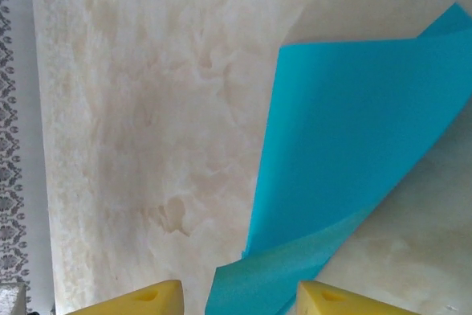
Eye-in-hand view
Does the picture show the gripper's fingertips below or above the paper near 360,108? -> below
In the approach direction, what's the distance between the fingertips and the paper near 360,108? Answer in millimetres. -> 43 mm
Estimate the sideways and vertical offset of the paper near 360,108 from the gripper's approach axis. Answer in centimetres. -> 4.3 cm right / 4.5 cm up
